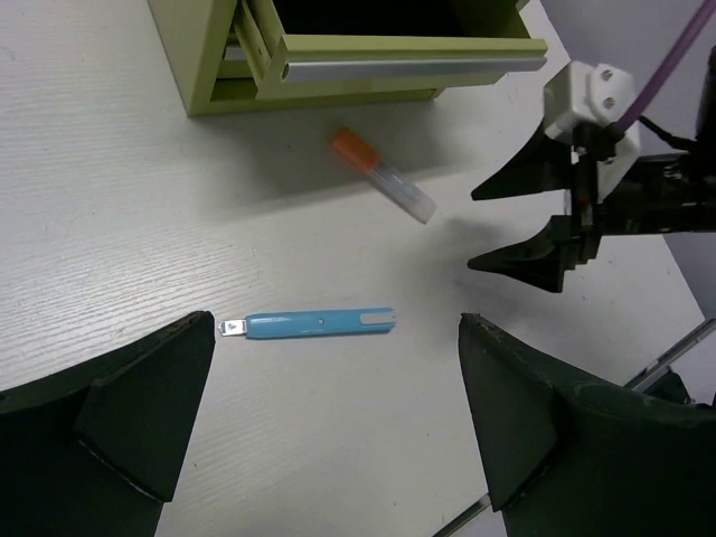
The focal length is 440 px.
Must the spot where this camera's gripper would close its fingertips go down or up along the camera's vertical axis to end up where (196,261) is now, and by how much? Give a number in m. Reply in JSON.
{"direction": "up", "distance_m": 0.025}

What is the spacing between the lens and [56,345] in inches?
10.56

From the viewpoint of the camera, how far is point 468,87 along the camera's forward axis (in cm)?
52.6

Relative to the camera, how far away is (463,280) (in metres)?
0.43

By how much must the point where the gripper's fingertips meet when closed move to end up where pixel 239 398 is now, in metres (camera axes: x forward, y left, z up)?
(0.157, 0.071, -0.071)

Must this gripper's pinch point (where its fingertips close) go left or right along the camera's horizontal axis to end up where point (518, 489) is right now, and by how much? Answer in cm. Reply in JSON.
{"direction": "right", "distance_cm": 4.2}

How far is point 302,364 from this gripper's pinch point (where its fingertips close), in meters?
0.19

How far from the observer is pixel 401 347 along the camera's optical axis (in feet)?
1.23

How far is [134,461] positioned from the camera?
0.10 m

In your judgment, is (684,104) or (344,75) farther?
(684,104)

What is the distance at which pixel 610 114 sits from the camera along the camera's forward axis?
0.24 m

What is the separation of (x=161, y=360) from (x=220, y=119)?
303 millimetres

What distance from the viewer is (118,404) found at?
0.09 meters

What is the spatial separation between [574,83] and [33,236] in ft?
1.13

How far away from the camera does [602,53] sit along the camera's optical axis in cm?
66.3

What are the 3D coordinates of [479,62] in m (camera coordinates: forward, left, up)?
(0.319, -0.095, 0.154)

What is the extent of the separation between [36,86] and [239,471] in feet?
1.00

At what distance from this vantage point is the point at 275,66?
0.836 ft

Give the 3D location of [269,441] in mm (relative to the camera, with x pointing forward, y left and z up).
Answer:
(306, 56, -118)

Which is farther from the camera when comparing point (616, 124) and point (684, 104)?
point (684, 104)

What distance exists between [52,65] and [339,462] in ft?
1.18

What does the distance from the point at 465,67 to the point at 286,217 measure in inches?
7.00

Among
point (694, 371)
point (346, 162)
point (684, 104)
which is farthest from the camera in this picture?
point (684, 104)

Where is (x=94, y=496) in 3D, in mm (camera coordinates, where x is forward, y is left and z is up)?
(82, 48, -42)

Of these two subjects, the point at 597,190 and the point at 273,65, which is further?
the point at 597,190

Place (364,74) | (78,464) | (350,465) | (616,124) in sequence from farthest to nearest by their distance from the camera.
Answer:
(350,465) > (364,74) > (616,124) > (78,464)

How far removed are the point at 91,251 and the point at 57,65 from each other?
0.15m
